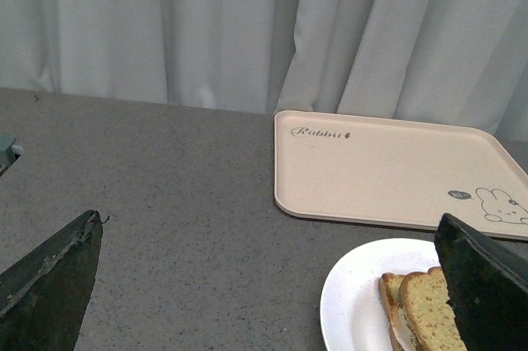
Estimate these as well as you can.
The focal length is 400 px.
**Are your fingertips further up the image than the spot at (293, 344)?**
yes

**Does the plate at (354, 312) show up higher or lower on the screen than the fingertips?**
lower

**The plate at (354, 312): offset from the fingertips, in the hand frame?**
11.0 centimeters right, then 25.5 centimeters down, then 17.3 centimeters forward

